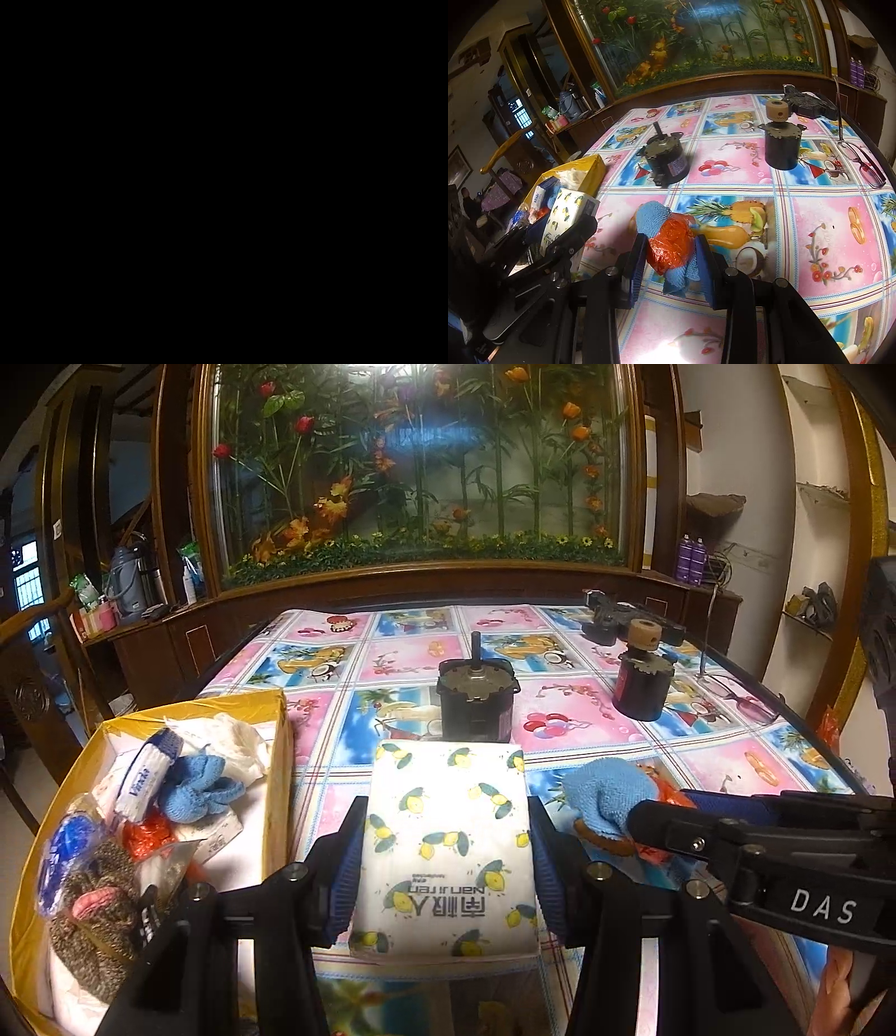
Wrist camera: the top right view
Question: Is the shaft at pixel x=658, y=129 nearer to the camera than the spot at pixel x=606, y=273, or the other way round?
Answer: The spot at pixel x=606, y=273.

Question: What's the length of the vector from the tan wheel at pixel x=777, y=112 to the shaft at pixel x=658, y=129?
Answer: About 171 mm.

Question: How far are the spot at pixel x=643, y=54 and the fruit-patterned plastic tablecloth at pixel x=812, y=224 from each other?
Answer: About 1466 mm.

